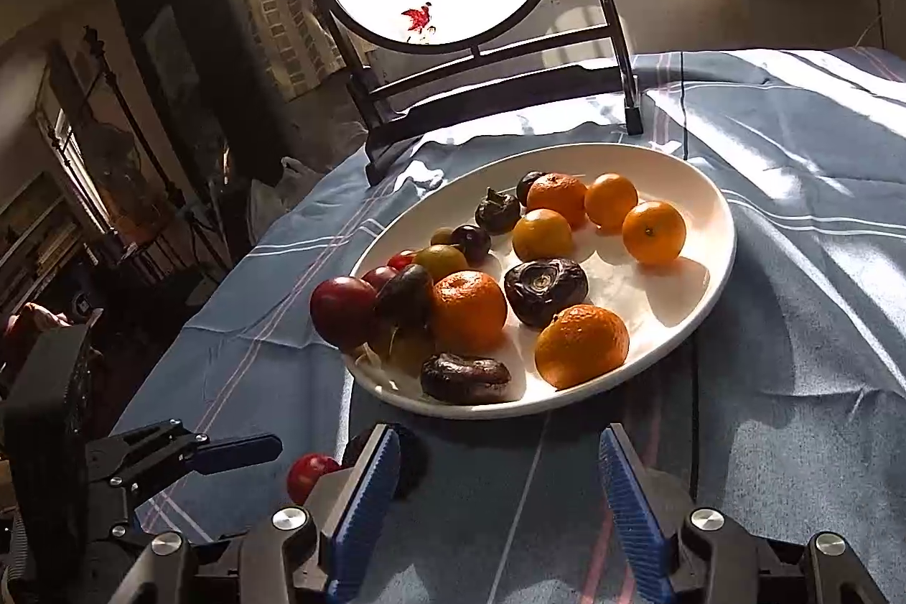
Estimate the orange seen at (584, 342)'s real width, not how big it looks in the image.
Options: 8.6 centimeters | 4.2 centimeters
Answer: 4.2 centimeters
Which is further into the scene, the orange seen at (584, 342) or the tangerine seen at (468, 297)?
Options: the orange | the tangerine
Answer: the tangerine
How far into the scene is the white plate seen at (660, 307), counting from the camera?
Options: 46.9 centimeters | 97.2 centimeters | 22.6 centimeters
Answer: 22.6 centimeters
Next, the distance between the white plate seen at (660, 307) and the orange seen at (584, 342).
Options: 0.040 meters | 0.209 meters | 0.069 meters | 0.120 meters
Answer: 0.069 meters
